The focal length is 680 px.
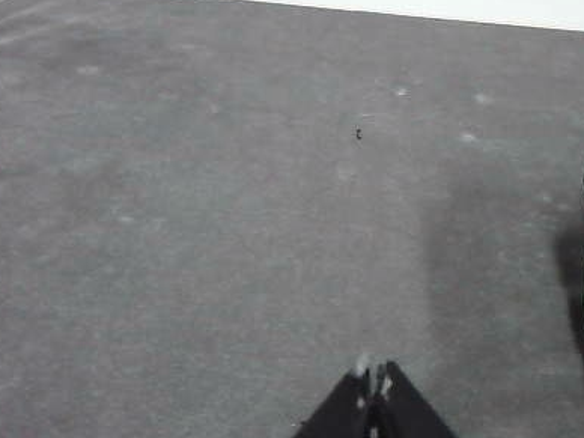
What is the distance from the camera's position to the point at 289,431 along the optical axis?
10.19 inches

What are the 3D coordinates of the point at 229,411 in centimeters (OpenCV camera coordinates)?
(-2.4, 7.4, 26.7)

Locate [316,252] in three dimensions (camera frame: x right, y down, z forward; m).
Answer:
(0.013, 0.017, 0.352)

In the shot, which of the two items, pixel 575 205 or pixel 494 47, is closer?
pixel 575 205

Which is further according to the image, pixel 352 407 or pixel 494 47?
pixel 494 47

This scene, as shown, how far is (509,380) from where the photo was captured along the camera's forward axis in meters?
0.278

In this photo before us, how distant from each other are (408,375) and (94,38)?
1.455ft

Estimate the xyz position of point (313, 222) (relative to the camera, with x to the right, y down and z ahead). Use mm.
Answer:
(12, 2, 374)

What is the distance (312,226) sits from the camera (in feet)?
1.219

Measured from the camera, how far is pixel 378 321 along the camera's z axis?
30.9 centimetres

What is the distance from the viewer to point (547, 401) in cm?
26.8

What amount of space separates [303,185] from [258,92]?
0.136 m

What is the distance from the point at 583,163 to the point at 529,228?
9.6 cm

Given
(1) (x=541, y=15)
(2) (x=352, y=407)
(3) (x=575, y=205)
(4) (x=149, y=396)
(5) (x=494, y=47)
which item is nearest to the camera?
(2) (x=352, y=407)

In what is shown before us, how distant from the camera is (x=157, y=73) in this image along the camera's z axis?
542 millimetres

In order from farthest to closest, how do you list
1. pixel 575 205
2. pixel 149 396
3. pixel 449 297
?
pixel 575 205, pixel 449 297, pixel 149 396

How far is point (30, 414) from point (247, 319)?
91 millimetres

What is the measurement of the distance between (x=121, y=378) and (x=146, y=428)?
0.093 feet

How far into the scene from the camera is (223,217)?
0.378m

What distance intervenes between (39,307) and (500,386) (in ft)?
0.666

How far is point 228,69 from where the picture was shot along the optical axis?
0.552 meters

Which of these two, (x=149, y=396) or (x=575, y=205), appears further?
(x=575, y=205)

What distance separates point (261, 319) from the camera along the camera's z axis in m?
0.311
